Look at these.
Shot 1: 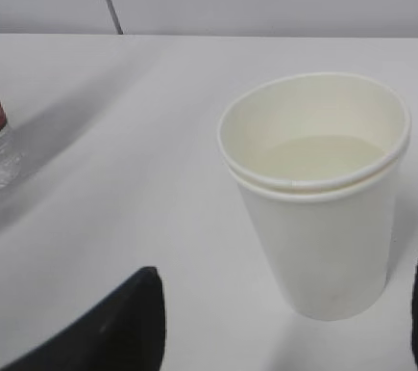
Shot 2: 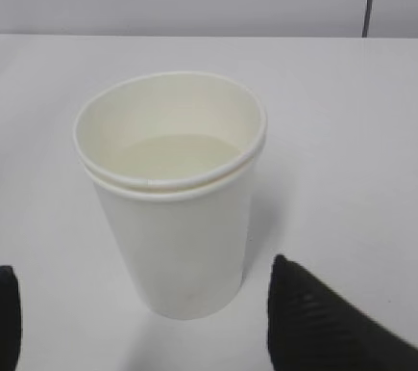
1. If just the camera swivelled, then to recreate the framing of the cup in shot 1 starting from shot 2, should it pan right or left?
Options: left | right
left
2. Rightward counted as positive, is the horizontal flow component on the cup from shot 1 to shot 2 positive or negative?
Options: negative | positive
negative
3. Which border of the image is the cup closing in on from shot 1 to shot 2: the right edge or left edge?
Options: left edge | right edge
left edge
